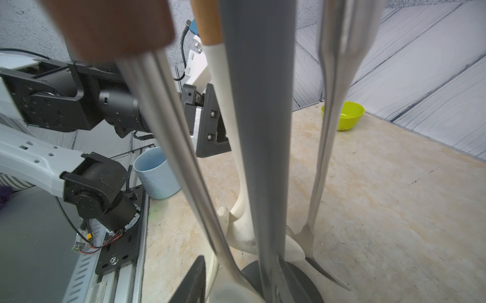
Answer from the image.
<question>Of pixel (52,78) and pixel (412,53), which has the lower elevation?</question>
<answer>It's pixel (412,53).</answer>
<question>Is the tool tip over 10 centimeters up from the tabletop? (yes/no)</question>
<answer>yes</answer>
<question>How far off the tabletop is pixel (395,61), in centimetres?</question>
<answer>Its height is 13.0 centimeters.</answer>
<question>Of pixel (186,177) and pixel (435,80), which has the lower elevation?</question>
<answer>Pixel (435,80) is lower.</answer>
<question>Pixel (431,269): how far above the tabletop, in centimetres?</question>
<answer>It's 0.0 centimeters up.</answer>
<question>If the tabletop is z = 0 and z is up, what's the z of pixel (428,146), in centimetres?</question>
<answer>Its height is 0.0 centimeters.</answer>
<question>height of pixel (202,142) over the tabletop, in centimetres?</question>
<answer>Its height is 21.0 centimeters.</answer>
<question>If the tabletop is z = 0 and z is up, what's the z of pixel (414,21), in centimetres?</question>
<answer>Its height is 21.0 centimeters.</answer>
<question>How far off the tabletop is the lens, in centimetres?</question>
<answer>The camera is at 29.8 centimeters.</answer>
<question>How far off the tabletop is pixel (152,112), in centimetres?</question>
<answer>It's 28.2 centimeters up.</answer>
